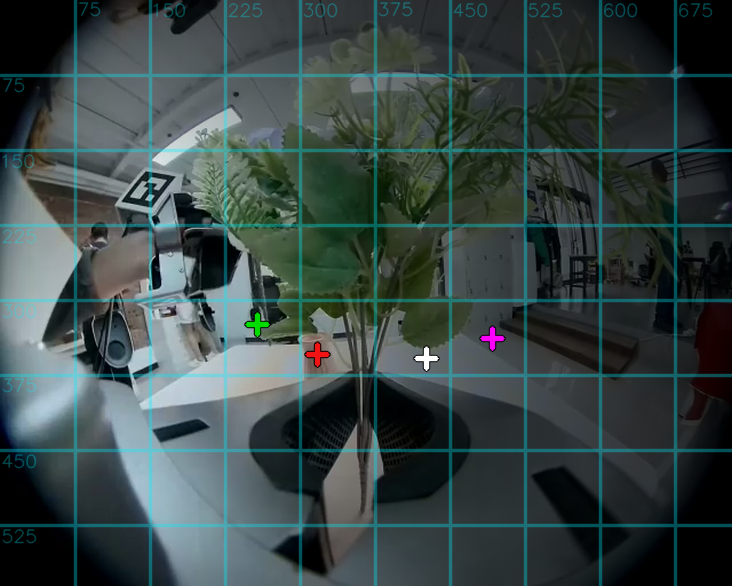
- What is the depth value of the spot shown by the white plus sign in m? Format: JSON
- {"answer_m": 0.4}
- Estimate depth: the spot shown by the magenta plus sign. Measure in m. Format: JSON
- {"answer_m": 2.1}
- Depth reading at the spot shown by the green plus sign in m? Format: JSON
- {"answer_m": 2.8}
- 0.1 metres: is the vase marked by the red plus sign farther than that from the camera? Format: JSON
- {"answer": true}
